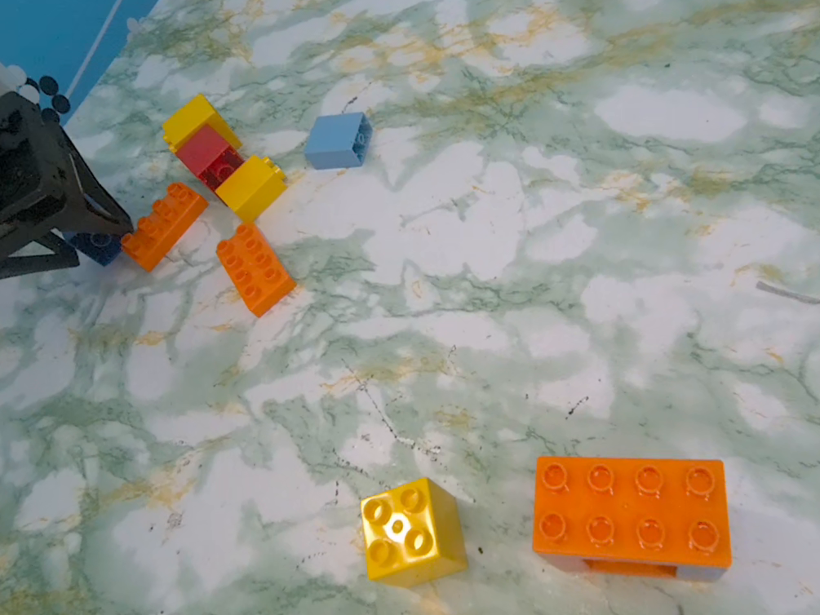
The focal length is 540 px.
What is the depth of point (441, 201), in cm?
34.4
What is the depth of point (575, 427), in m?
0.261
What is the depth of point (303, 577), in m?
0.266
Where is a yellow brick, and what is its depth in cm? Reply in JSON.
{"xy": [413, 531], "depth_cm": 22.4}
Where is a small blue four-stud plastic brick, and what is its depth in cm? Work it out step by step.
Position in the image: (342, 133)
Endpoints: (306, 142), (369, 139)
Size in the image = √((369 - 306)² + (142 - 139)²) = 63 px
True size ≈ 4.4 cm
Depth = focal length × true size / size in the image = 540 × 4.4 / 63 = 37.7 cm
